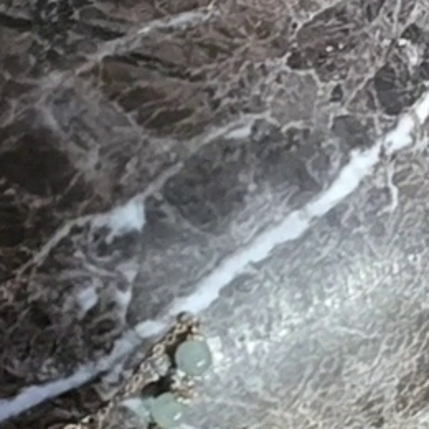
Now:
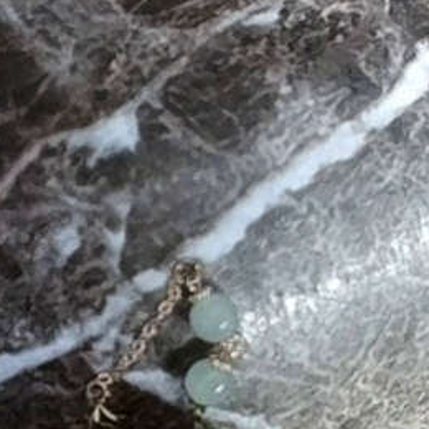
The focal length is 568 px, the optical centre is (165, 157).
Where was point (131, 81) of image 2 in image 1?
[140, 178]
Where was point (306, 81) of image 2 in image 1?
[267, 181]
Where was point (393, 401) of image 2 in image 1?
[326, 423]
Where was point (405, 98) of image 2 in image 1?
[339, 193]
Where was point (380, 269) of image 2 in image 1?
[316, 321]
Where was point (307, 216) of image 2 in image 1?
[264, 281]
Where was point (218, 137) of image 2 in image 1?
[202, 222]
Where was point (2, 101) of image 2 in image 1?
[42, 189]
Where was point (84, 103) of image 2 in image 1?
[105, 193]
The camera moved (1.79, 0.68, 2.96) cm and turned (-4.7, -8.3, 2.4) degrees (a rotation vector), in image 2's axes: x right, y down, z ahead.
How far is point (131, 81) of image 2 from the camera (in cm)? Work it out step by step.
In image 1: (140, 178)
Lens distortion: small
Without the rotation = (140, 178) rotated by (4.7, 8.3, -2.4) degrees = (222, 131)
Shift in x = 222 - 131 = 91 px
Pixels from centre = 222 - 165 = 57 px
Depth = (focal length × move right - pixels from centre × move ahead) / shift = (568 × 1.79 - 57 × 2.96) / 91 = (1016.72 - 168.72) / 91 = 848 / 91 = 9.3 cm
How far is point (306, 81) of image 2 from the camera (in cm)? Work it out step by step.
In image 1: (267, 181)
Lens distortion: small
Without the rotation = (267, 181) rotated by (4.7, 8.3, -2.4) degrees = (355, 128)
Shift in x = 355 - 306 = 49 px
Pixels from centre = 355 - 165 = 190 px
Depth = (focal length × move right - pixels from centre × move ahead) / shift = (568 × 1.79 - 190 × 2.96) / 49 = (1016.72 - 562.4) / 49 = 454.32 / 49 = 9.3 cm
